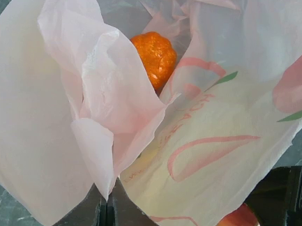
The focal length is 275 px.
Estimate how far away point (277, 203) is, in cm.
26.6
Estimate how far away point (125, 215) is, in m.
0.094
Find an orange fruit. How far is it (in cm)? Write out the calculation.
Location: (157, 55)
Edges: (146, 32), (168, 77)
Apparent span = √((168 − 146)² + (77 − 32)²) = 50 px
Physical span ≈ 6.9 cm
Depth = focal length × physical span / apparent span = 275 × 6.9 / 50 = 38.0 cm
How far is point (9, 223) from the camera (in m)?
0.386
